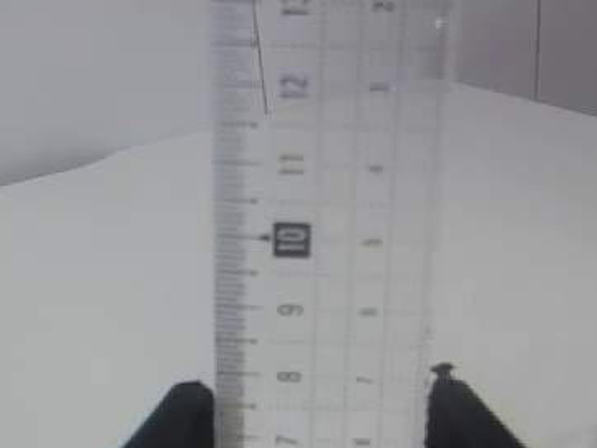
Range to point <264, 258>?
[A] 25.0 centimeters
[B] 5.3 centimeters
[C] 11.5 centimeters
C
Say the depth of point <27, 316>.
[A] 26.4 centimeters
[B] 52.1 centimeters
B
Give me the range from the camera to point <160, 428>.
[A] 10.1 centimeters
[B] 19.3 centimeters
A
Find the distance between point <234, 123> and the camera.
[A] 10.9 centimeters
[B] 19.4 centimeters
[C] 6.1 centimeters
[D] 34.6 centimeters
A
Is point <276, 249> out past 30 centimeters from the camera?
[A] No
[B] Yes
A
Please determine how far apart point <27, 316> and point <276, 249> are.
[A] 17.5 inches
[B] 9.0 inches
A
